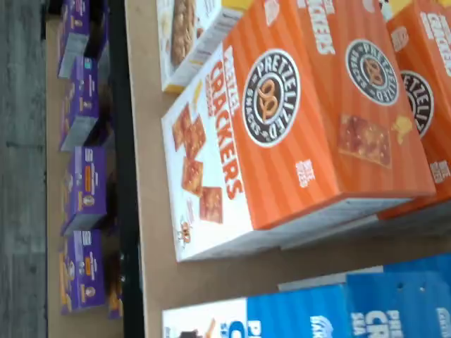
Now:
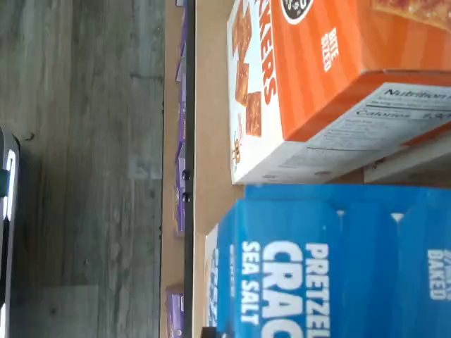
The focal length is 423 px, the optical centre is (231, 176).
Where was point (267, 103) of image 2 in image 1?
[230, 198]
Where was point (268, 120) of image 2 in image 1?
[233, 211]
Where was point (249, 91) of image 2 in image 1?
[203, 184]
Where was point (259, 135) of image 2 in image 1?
[219, 222]
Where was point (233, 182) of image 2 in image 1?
[179, 259]
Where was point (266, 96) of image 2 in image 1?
[229, 192]
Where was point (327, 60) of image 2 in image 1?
[303, 180]
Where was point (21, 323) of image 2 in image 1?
out of view
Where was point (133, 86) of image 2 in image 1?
[9, 155]
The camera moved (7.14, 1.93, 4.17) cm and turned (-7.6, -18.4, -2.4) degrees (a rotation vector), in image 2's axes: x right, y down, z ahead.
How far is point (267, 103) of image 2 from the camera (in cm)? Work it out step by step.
Same point in image 1: (230, 198)
Lens distortion: small
Corrected for the turn = (230, 198) rotated by (7.6, 18.4, 2.4) degrees = (371, 144)
Disparity in x = 371 - 267 = 104 px
Pixels from centre = 371 - 231 = 140 px
Depth = (focal length · move right - pixels from centre · move ahead) / disparity = (423 · 7.14 - 140 · 4.17) / 104 = (3020.22 - 583.8) / 104 = 2436.42 / 104 = 23.4 cm
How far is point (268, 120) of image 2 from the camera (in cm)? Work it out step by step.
Same point in image 1: (233, 211)
Lens distortion: small
Corrected for the turn = (233, 211) rotated by (7.6, 18.4, 2.4) degrees = (374, 158)
Disparity in x = 374 - 268 = 106 px
Pixels from centre = 374 - 231 = 143 px
Depth = (focal length · move right - pixels from centre · move ahead) / disparity = (423 · 7.14 - 143 · 4.17) / 106 = (3020.22 - 596.31) / 106 = 2423.91 / 106 = 22.9 cm
